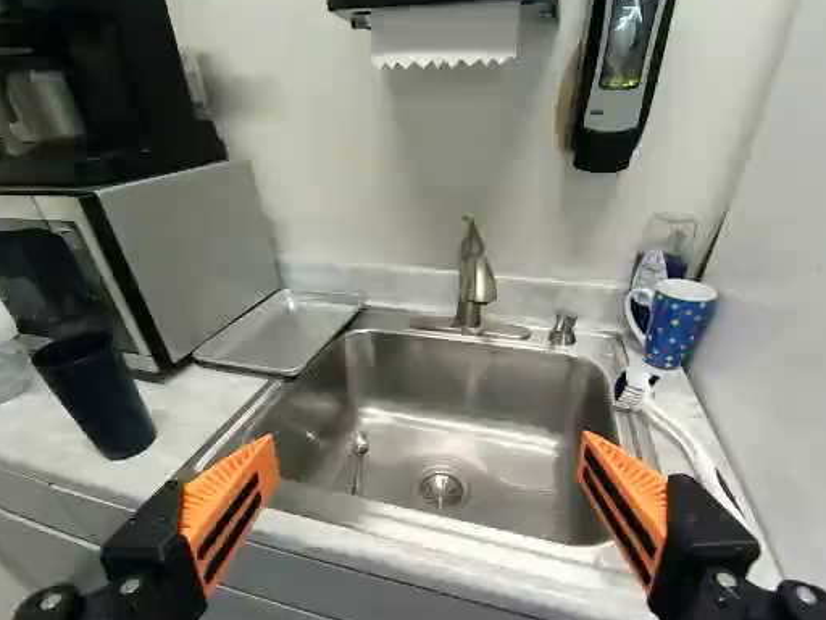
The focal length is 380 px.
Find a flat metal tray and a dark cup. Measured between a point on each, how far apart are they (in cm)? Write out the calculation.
Flat metal tray: pixel (281, 333), depth ≈ 80.8 cm
Dark cup: pixel (94, 397), depth ≈ 46.8 cm
Difference in the image plane ≈ 14.5 cm
Depth difference = 80.8 - 46.8 = 34.0 cm
Distance = √(difference in the image plane² + depth difference²) = √(14.5² + 34.0²) = 37.0 cm
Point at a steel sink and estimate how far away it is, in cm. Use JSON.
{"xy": [450, 415], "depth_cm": 84.4}
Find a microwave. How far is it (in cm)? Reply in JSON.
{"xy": [176, 252], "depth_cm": 65.9}
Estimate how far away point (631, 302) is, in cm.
73.6
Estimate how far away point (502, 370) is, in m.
0.773
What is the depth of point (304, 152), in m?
0.804
